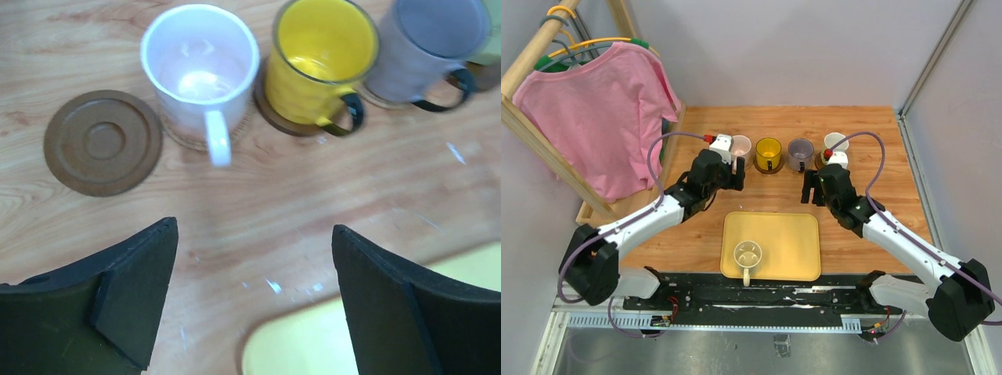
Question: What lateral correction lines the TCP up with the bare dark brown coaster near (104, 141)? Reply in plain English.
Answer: 6.0 inches to the left to line up with the bare dark brown coaster near (104, 141).

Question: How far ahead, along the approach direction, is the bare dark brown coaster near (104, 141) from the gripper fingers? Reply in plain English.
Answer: About 5.7 inches along the axis.

